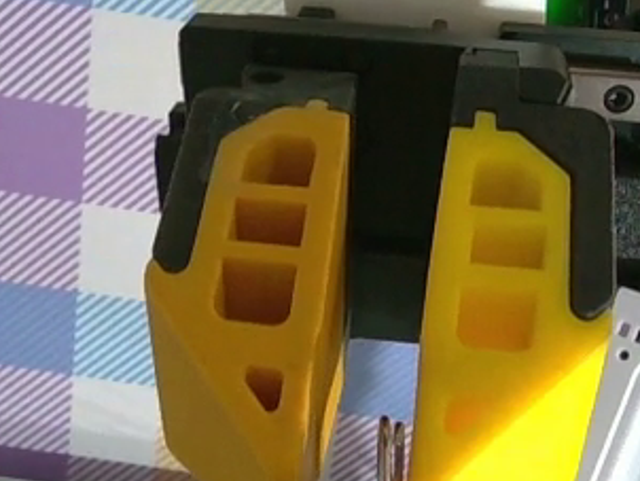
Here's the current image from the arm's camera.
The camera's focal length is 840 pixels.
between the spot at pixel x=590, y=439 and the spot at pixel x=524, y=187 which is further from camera spot at pixel x=590, y=439
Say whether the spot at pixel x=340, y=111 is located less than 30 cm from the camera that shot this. yes
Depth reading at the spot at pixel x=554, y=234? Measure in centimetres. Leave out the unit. 12
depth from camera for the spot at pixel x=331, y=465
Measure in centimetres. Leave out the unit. 84
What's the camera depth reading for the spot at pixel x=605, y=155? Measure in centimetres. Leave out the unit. 13
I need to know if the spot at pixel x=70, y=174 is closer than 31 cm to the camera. no
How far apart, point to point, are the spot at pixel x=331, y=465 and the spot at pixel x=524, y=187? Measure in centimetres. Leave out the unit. 75
